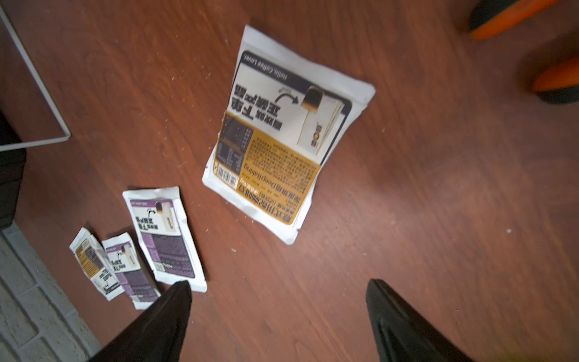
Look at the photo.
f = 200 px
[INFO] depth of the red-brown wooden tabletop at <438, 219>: 127 mm.
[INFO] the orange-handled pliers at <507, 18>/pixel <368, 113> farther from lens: Pixel <368, 113>.
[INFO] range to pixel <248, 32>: 131 mm.
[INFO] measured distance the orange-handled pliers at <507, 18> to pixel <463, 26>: 23 mm.
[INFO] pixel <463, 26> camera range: 97 mm.
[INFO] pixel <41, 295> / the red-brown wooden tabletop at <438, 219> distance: 935 mm.
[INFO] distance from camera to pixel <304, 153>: 136 mm.
